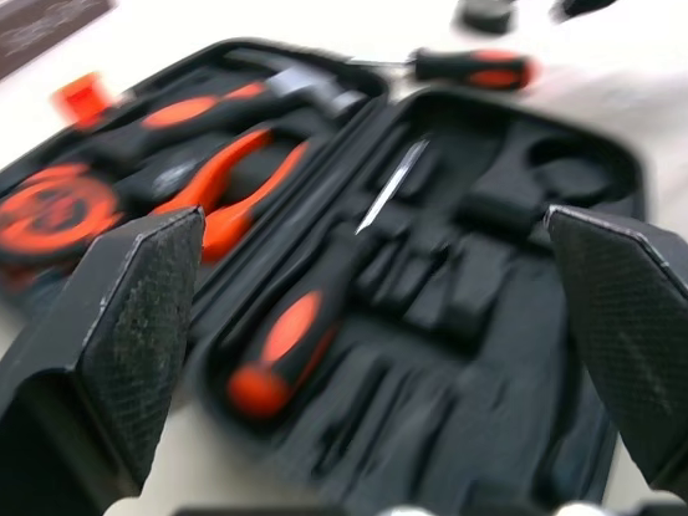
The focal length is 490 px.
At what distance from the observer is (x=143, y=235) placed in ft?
0.24

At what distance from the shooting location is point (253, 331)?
0.646ft

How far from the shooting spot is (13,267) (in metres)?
0.21

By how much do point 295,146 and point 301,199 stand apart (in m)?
0.05

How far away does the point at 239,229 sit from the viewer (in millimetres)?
227

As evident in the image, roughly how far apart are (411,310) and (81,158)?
0.20m

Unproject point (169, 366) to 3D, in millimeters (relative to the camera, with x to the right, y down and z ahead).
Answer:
(-28, 17, 78)

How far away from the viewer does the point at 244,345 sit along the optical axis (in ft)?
0.64

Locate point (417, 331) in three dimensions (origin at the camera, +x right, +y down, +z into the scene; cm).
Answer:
(3.1, 3.1, 20.8)

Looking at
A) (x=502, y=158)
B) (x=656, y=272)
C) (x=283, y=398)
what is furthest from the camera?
(x=502, y=158)

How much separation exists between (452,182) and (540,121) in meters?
0.06

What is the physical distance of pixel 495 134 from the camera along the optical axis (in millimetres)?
291

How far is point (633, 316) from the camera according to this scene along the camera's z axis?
7.0 centimetres

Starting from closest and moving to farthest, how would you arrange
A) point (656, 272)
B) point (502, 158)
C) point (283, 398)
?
1. point (656, 272)
2. point (283, 398)
3. point (502, 158)

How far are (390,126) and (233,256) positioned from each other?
12.5cm

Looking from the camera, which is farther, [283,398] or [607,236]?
[283,398]

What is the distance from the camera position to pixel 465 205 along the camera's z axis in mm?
250

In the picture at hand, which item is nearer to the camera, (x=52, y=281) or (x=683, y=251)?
(x=683, y=251)

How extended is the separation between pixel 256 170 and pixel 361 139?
6.1 centimetres

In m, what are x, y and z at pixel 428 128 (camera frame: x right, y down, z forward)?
(0.052, -0.079, 0.300)

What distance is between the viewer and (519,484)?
167mm

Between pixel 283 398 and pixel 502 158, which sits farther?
pixel 502 158

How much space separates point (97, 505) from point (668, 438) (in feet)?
0.25
